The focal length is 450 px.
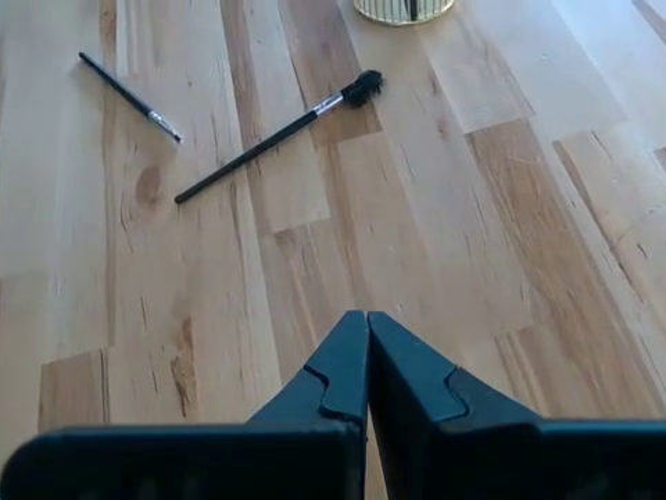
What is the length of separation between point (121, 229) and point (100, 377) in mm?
89

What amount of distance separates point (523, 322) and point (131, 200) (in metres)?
0.238

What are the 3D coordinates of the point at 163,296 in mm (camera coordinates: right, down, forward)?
(-95, 26, 249)

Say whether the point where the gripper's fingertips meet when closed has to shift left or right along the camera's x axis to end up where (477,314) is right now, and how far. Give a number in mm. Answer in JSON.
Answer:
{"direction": "right", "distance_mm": 61}

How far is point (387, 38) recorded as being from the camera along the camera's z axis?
0.308 metres

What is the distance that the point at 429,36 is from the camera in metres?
0.303

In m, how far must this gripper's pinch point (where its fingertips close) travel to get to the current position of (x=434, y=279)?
0.127

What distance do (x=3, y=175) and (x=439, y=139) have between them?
296 mm

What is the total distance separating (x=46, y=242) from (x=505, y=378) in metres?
0.276

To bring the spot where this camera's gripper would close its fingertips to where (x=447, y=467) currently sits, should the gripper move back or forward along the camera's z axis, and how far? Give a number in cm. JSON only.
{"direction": "back", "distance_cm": 5.4}

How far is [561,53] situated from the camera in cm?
27.9

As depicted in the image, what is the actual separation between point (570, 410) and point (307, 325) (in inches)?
4.93

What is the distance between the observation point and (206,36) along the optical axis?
338 millimetres

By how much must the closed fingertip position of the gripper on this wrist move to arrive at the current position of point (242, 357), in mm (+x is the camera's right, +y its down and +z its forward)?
(-55, 35, 118)

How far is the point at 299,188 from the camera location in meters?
0.266

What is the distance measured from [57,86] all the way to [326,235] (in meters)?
0.256

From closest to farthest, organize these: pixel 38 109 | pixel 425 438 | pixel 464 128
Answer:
pixel 425 438 < pixel 464 128 < pixel 38 109

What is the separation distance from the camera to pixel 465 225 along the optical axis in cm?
24.0

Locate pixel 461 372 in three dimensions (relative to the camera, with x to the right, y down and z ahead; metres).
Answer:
(0.021, 0.020, 0.074)

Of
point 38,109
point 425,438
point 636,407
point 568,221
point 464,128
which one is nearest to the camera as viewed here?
point 425,438

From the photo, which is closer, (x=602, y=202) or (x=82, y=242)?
(x=602, y=202)

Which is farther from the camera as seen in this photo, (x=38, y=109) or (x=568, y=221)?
(x=38, y=109)

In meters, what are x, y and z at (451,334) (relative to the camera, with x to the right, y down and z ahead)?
(0.057, 0.040, 0.216)

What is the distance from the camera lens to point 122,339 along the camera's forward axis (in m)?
0.241

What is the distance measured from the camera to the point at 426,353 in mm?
81

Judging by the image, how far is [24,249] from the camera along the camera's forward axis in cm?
27.8

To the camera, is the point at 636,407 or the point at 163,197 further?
the point at 163,197
